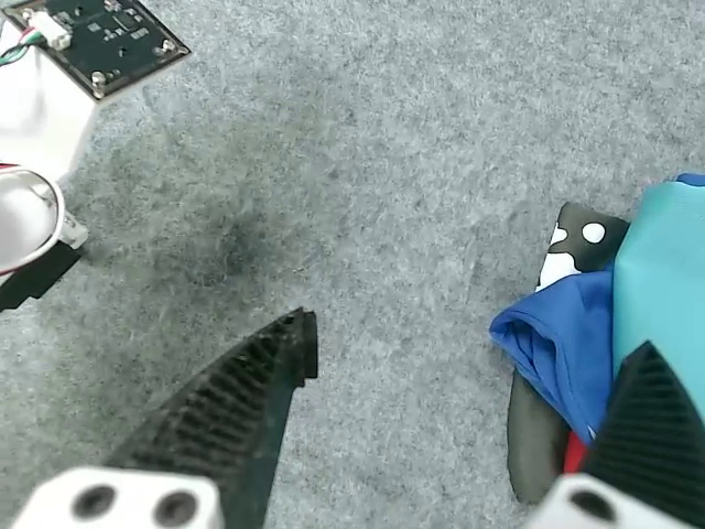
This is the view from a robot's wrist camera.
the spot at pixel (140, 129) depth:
25.6 centimeters
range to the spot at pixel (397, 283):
26.1 centimeters
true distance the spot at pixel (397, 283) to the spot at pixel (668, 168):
15.8 centimeters
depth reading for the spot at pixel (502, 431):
26.3 centimeters
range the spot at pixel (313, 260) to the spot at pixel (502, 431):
13.4 centimeters
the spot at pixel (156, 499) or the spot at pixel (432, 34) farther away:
the spot at pixel (432, 34)
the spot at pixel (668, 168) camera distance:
26.9 centimeters
